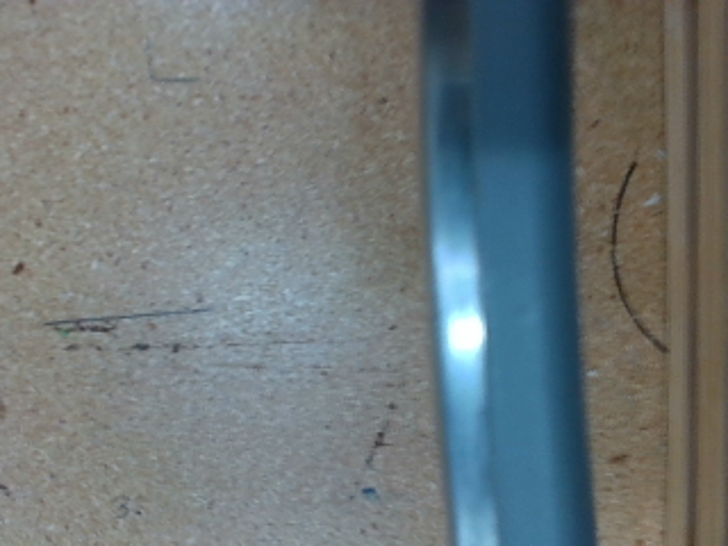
What depth would a depth sensor at the camera report for the spot at pixel 283,130 (millimeters)? Just the number.
256
Please give distance of the spot at pixel 105,492 from the spot at pixel 80,21. Use millimeters. Just the number.
174
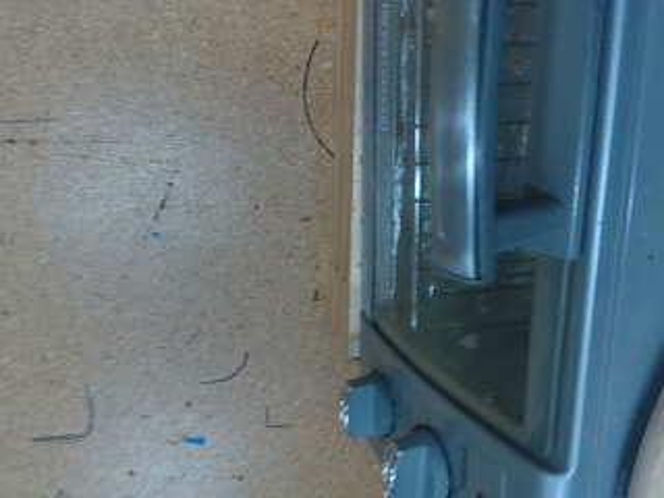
What depth would a depth sensor at the camera report for the spot at pixel 233,264 (millimeters)? Just the number.
444
Please give distance of the spot at pixel 245,432 from the spot at pixel 343,52. Use millimeters. Just the number.
285
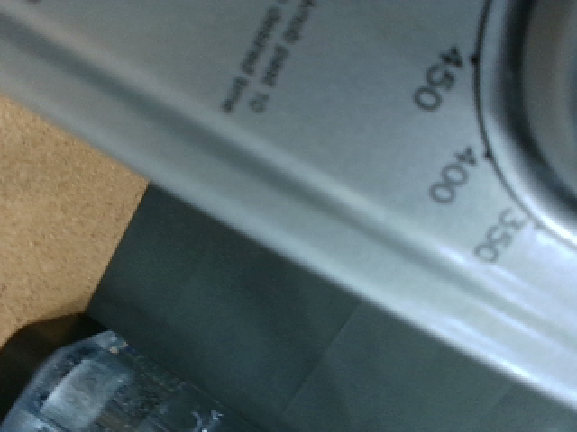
What depth would a depth sensor at the camera report for the spot at pixel 128,400 (millimeters)? Just the number.
416
Please give distance of the spot at pixel 82,317 from the spot at pixel 352,393. Use millimeters. Just the number.
233
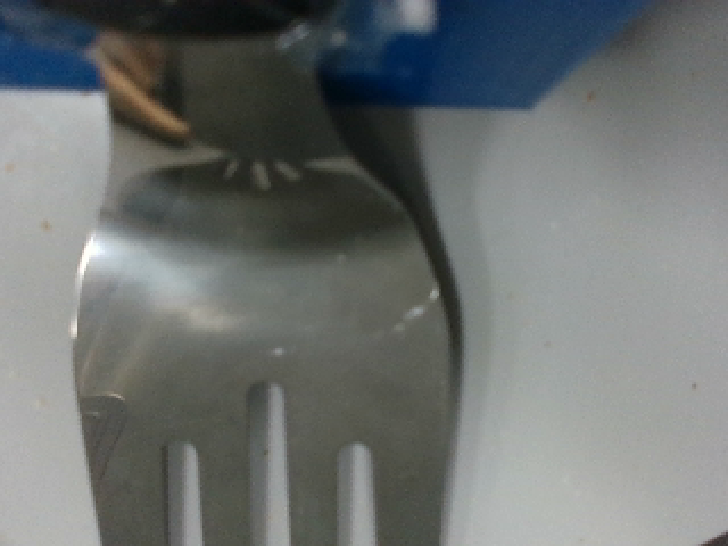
What depth would a depth sensor at the camera report for the spot at pixel 692,71 (millimeters)? Just the number.
73
Please give distance of the spot at pixel 246,358 from the spot at pixel 312,290. Use millimeters. Just the number.
11
